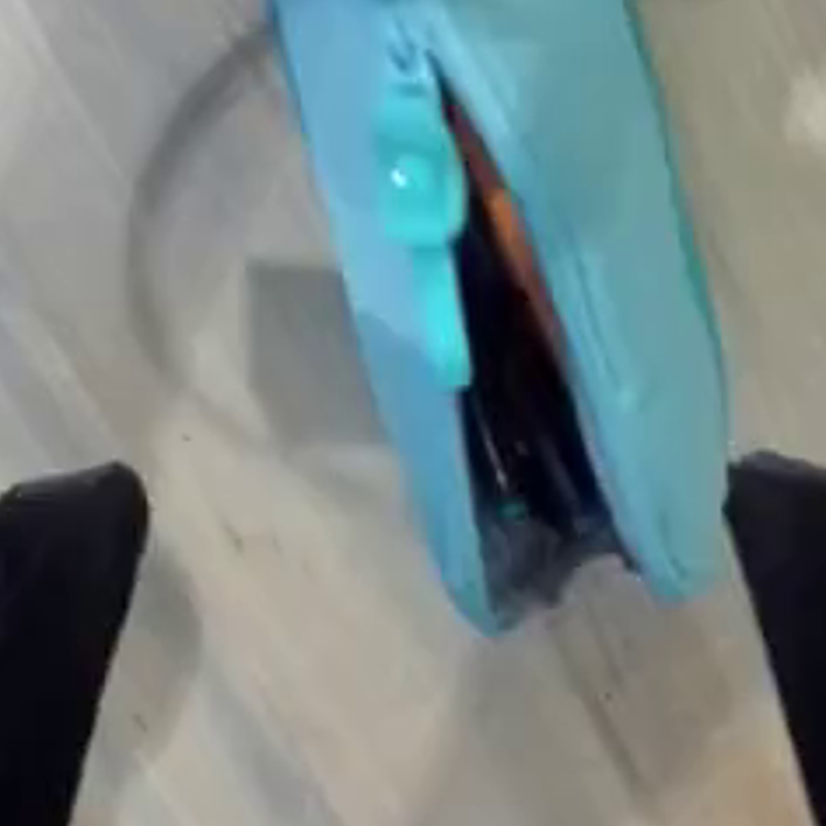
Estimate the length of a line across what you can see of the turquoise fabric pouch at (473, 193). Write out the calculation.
Physical size ≈ 8.2 cm
Edge pixels: (333, 231), (665, 143)
Size in the image = √((665 - 333)² + (231 - 143)²) = 343 px
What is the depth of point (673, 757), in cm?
41.5
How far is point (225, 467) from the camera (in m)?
0.392
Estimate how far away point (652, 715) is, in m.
0.410
